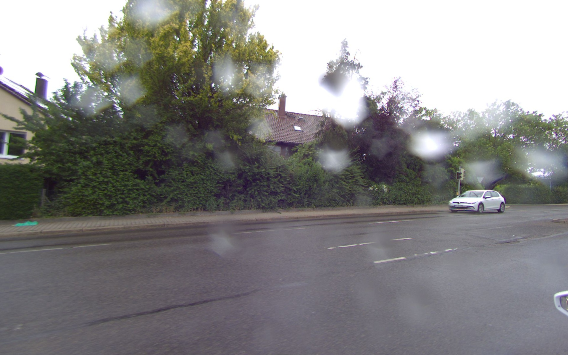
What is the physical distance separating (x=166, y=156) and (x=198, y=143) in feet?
5.25

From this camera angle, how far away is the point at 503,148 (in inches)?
1688

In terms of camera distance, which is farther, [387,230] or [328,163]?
[328,163]

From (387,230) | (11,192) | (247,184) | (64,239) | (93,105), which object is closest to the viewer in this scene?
(387,230)

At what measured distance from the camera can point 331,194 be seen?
1764 centimetres

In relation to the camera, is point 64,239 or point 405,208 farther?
point 405,208

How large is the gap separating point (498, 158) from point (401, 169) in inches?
1040

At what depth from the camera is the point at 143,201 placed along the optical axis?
12.7 meters

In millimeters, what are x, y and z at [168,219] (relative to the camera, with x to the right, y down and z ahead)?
(-4769, 1558, 11818)

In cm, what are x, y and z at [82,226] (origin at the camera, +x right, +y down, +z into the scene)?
(-695, 154, 994)

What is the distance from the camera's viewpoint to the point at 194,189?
13798mm

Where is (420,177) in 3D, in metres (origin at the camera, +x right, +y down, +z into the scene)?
(10.77, -0.14, 23.31)

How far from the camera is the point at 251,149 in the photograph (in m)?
18.0

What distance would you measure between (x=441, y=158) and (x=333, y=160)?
10.8 metres

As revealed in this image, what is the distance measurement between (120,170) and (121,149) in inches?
33.8

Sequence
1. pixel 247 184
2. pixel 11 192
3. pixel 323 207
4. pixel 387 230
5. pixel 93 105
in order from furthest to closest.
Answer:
pixel 323 207, pixel 247 184, pixel 93 105, pixel 11 192, pixel 387 230

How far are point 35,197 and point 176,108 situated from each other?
242 inches

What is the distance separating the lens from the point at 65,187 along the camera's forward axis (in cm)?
1135

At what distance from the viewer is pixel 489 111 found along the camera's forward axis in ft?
136

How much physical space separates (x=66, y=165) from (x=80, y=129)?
1.46m

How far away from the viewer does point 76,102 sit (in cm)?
1119

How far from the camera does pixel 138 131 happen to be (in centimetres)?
1264

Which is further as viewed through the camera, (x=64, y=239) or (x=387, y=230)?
(x=64, y=239)
